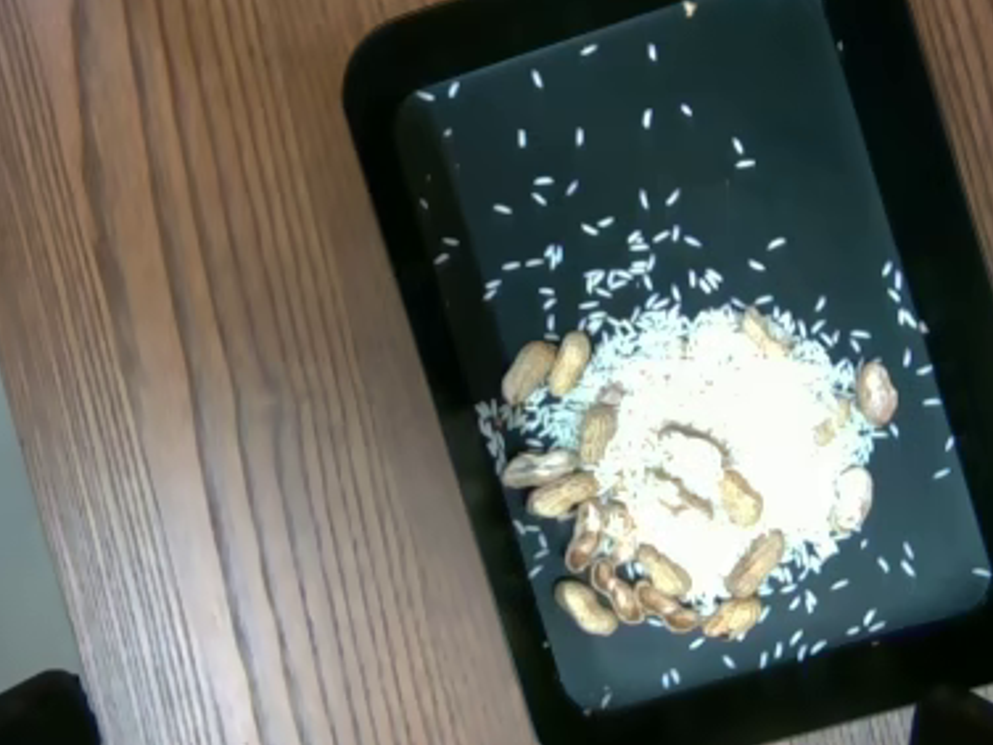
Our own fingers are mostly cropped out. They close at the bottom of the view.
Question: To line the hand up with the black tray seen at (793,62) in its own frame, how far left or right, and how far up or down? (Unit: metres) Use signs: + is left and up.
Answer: -0.11, 0.05

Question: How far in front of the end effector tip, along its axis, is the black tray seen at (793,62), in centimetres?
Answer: 27

